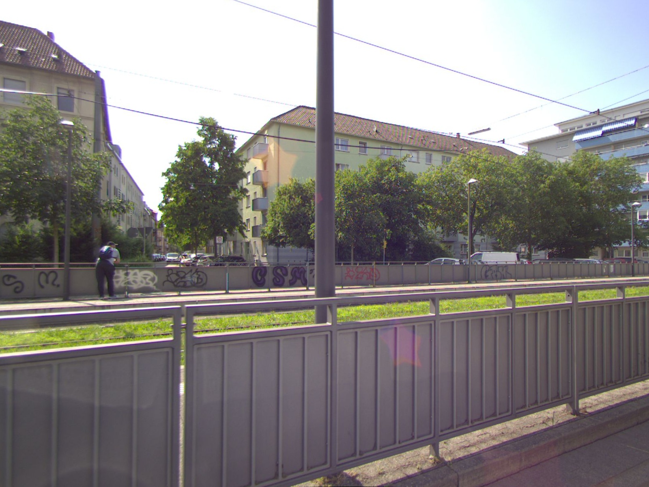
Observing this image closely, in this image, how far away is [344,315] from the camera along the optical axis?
9.77 m

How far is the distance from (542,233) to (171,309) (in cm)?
4064

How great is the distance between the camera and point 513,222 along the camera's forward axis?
37858mm

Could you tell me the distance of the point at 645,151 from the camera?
5752 centimetres

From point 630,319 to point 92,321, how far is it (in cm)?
982

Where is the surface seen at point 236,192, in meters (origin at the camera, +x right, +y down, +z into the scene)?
(-10.08, -5.67, 46.92)

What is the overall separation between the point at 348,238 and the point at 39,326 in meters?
16.5

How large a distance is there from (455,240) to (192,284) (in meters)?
44.7

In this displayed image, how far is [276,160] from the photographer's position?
1617 inches

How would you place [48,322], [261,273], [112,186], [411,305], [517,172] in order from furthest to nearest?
[112,186] > [517,172] > [261,273] > [411,305] > [48,322]

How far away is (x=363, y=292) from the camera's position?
1274 cm

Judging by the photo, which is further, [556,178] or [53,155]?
[556,178]

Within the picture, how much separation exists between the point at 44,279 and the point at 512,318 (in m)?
11.9

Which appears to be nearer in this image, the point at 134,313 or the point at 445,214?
the point at 134,313

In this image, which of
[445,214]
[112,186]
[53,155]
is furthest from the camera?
[112,186]

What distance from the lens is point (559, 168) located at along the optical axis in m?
40.9

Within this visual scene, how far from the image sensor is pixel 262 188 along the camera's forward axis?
44335 millimetres

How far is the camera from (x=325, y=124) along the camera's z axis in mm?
2232

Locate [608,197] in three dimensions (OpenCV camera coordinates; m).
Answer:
(31.06, -4.83, 41.60)

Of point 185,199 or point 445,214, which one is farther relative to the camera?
point 185,199

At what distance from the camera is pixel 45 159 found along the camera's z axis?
1888 centimetres

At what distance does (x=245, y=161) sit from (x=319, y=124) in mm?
49430

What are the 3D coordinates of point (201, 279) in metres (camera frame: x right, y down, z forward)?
(-3.86, 1.07, 12.90)
